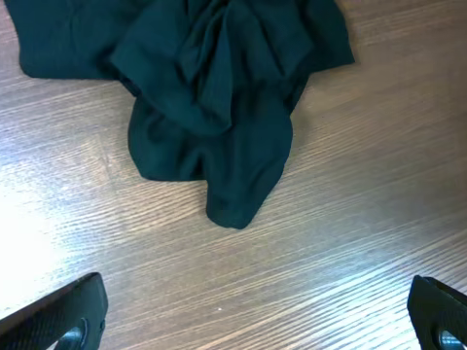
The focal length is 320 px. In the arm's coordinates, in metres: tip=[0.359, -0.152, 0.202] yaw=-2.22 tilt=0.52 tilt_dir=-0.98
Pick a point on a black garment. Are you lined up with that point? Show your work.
Black garment: pixel (214, 59)
Where the gripper would land: (226, 225)
Offset right in the picture ~ -0.014 m
Offset up in the picture ~ 0.135 m
Picture right, in the arm's axes = (cos(yaw), sin(yaw)) = (cos(-2.22), sin(-2.22)) = (-0.605, -0.797)
Picture up, in the arm's axes = (-sin(yaw), cos(yaw)) = (0.797, -0.605)
Move = offset right * picture right + offset up * picture up = -0.014 * (-0.605, -0.797) + 0.135 * (0.797, -0.605) = (0.116, -0.071) m
Target = tip + move = (0.359, -0.152) + (0.116, -0.071) = (0.475, -0.223) m
Distance to move = sqrt(0.116**2 + (-0.071)**2) = 0.136 m
Lined up (within 0.02 m)? 0.136 >= 0.02, so no
